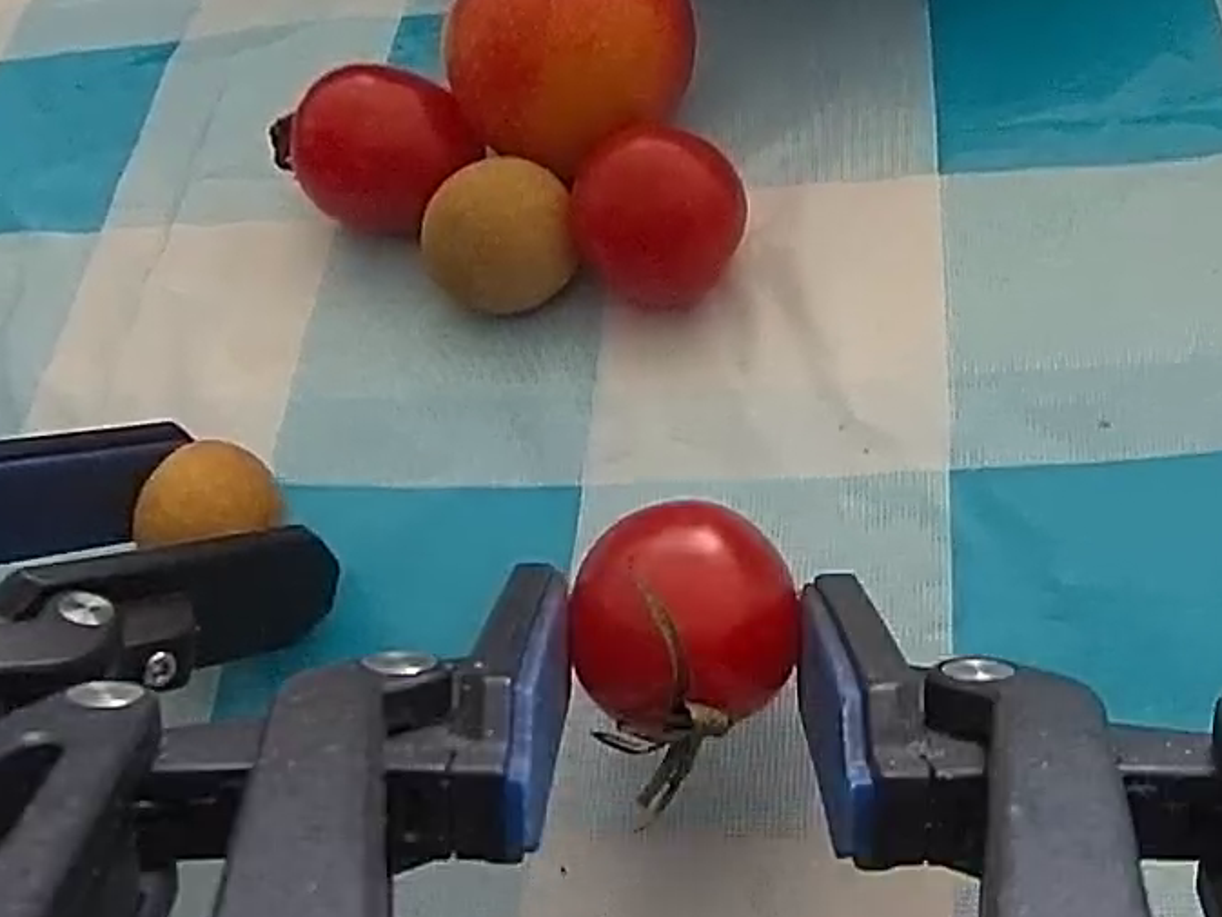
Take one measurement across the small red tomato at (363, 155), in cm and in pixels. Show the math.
Real size ≈ 3.1 cm
Edge pixels: (320, 208), (427, 79)
Size in pixels = √((427 - 320)² + (208 - 79)²) = 168 px
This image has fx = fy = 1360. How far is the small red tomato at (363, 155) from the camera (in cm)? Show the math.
Distance from the camera = focal length · real size / size in pixels = 1360 · 3.1 / 168 = 25.1 cm
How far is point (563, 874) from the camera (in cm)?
17.4
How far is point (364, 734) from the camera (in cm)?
8.7
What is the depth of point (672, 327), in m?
0.226
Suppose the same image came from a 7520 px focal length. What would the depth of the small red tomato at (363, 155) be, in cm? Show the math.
Distance from the camera = focal length · real size / size in pixels = 7520 · 3.1 / 168 = 138.8 cm
